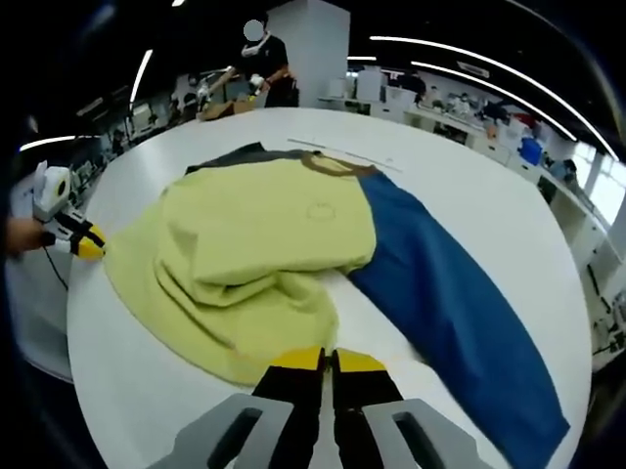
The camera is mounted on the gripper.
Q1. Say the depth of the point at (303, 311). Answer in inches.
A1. 5.5 in

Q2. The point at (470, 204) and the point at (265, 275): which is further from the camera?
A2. The point at (470, 204)

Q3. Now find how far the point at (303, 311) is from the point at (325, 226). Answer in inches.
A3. 3.3 in

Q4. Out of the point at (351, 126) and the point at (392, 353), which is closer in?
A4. The point at (392, 353)

